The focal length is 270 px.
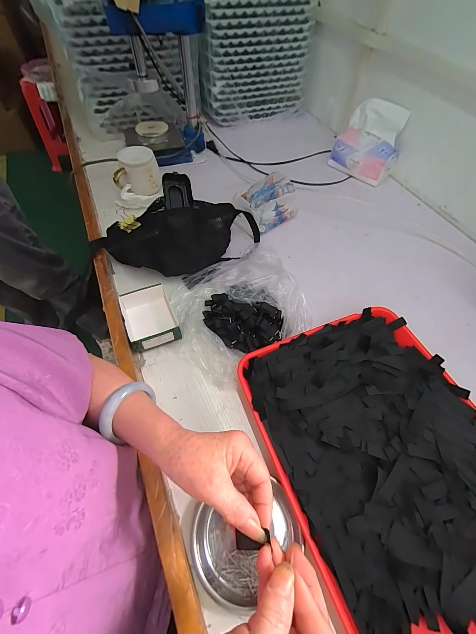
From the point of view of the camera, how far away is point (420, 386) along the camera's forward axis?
0.40m

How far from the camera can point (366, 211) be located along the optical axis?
2.203 feet

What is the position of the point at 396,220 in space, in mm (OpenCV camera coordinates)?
(384, -235, 650)

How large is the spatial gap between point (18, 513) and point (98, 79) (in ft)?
3.04

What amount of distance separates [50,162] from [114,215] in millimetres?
1774

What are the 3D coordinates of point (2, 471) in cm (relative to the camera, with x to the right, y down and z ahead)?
(-15.7, 10.4, 17.9)

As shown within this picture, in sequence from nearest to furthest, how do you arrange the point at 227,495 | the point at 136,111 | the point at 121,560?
the point at 227,495
the point at 121,560
the point at 136,111

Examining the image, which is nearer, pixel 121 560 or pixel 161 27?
pixel 121 560

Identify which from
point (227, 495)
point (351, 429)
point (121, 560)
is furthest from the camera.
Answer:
point (351, 429)

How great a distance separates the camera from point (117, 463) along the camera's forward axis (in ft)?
0.92

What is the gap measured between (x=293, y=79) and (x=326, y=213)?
0.51 meters

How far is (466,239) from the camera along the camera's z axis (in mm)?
627

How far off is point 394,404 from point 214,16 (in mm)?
985

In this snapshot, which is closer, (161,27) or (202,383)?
(202,383)

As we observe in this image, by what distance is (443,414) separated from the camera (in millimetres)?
382

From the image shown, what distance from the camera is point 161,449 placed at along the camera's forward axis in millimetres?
250

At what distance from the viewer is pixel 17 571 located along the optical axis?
0.17 metres

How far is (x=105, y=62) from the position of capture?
68.8 cm

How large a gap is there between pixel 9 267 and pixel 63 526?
656 millimetres

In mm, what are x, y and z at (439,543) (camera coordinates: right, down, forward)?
(230, 259, 306)

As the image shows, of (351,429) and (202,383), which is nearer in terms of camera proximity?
(351,429)

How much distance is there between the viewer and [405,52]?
2.190ft

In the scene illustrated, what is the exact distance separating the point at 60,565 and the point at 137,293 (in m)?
0.37
